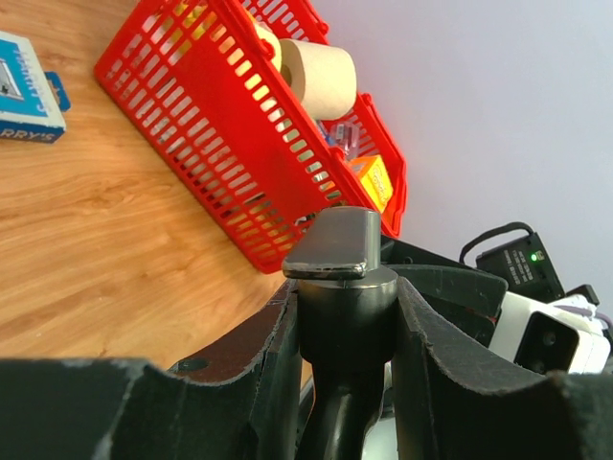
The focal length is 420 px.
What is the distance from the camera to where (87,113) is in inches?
21.87

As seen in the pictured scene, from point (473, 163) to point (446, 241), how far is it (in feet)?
0.542

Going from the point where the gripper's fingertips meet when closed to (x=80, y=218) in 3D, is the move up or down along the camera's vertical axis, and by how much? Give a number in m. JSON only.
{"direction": "up", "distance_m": 0.031}

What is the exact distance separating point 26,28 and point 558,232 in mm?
877

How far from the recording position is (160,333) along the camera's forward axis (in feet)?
1.625

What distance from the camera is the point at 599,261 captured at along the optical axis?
72.1 centimetres

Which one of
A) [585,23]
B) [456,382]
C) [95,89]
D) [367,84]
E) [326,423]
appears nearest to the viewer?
[456,382]

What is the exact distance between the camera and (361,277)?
4.78 inches

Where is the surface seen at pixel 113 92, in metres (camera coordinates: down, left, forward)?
(-0.185, 0.257, 0.587)

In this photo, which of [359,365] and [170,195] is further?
[170,195]

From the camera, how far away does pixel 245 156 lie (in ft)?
1.879

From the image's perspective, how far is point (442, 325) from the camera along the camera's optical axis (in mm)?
97

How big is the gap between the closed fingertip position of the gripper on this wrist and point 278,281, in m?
0.583

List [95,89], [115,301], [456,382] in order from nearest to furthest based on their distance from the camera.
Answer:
1. [456,382]
2. [115,301]
3. [95,89]

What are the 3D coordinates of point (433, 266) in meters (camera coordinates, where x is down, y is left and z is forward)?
(0.021, -0.073, 0.231)

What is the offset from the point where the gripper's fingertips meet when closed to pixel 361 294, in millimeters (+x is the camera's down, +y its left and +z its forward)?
(0, -1, -29)

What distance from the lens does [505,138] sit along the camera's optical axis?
738 mm

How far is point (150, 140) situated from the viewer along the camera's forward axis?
0.610 meters

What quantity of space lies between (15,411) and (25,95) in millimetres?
526

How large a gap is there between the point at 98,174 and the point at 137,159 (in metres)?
0.073

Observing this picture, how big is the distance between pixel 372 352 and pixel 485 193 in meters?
0.738

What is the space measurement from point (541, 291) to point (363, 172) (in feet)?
1.185

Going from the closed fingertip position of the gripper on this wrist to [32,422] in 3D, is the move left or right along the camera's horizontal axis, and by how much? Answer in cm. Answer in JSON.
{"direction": "left", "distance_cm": 3.6}

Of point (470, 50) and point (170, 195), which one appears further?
point (470, 50)

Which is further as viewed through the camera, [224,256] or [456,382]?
[224,256]

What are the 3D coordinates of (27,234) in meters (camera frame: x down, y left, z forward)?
(0.004, 0.269, 0.430)

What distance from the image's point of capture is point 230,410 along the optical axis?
0.055 metres
